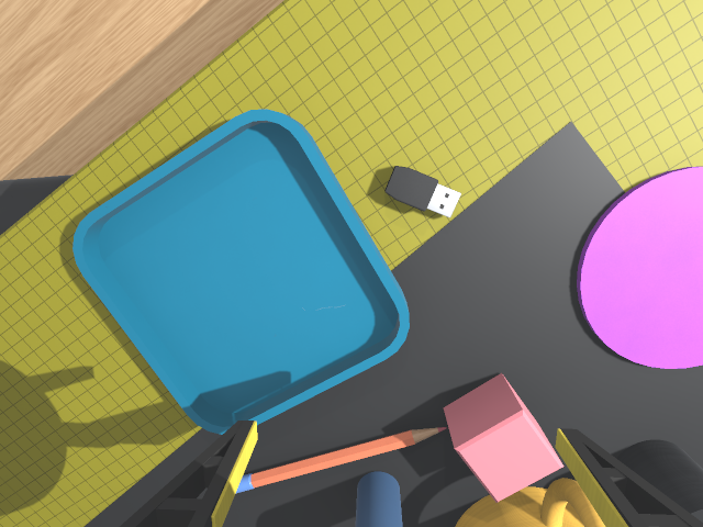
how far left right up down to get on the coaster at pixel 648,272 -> Right 4.7in, then up 0.9in
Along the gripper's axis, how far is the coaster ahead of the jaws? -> Around 3.7in
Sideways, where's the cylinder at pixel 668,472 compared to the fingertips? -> Right 5.2in
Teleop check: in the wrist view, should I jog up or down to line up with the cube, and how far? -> Down 1.8in
